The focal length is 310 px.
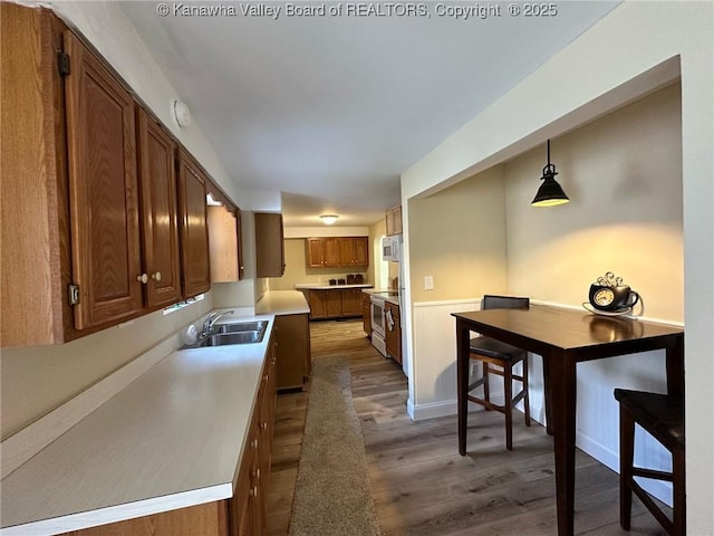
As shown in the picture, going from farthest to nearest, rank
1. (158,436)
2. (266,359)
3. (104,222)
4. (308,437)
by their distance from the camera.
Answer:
(308,437) → (266,359) → (158,436) → (104,222)

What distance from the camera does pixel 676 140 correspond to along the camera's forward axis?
5.52 ft

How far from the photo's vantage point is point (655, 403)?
144 cm

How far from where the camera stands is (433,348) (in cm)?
294

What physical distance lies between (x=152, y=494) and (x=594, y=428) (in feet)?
8.82

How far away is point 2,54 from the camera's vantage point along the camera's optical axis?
0.69 meters

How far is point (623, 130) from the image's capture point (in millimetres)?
1965

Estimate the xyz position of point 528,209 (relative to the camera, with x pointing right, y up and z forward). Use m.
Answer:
(1.52, 0.52, 2.77)

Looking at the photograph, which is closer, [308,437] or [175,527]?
[175,527]

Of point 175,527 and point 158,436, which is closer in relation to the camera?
point 175,527

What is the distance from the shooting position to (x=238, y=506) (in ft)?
3.04

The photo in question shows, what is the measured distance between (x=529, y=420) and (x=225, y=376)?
251cm

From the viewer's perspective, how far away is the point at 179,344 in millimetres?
2174

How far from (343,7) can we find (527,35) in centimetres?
69

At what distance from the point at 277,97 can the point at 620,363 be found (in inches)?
102

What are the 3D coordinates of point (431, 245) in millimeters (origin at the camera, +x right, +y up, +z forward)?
(692, 213, 2912)

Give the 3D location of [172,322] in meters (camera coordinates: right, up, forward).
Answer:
(-1.25, -0.37, 2.12)

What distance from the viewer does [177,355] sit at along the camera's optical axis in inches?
76.7

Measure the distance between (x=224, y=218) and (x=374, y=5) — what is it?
2.44 meters

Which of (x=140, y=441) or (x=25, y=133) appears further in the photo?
(x=140, y=441)

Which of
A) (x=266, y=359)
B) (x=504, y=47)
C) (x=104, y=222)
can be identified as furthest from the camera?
(x=266, y=359)

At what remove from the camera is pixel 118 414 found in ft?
3.85

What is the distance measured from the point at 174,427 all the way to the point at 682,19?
1.98 meters
